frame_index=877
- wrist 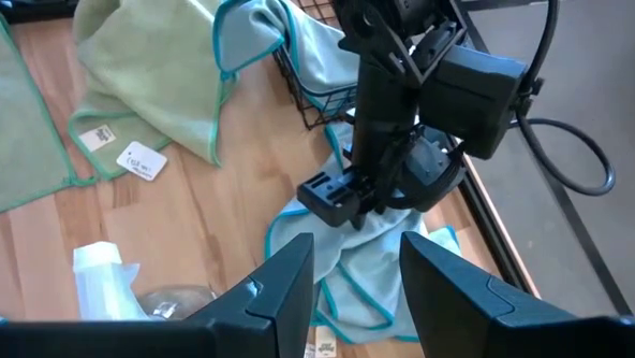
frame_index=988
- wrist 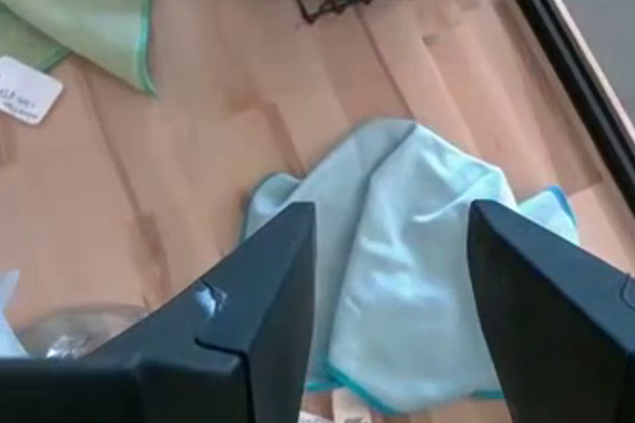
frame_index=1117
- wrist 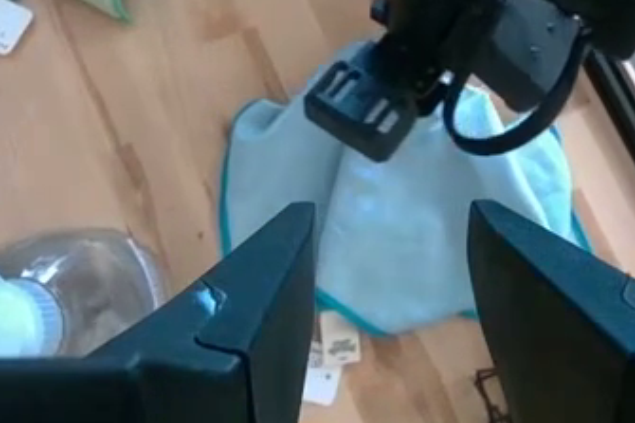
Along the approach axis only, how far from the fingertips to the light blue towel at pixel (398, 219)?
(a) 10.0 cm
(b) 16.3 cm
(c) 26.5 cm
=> (c)
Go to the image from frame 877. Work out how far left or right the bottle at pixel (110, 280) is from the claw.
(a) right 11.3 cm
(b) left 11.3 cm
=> (b)
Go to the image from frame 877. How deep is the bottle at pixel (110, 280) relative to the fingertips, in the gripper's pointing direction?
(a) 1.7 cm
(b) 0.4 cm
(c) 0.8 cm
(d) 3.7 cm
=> (d)
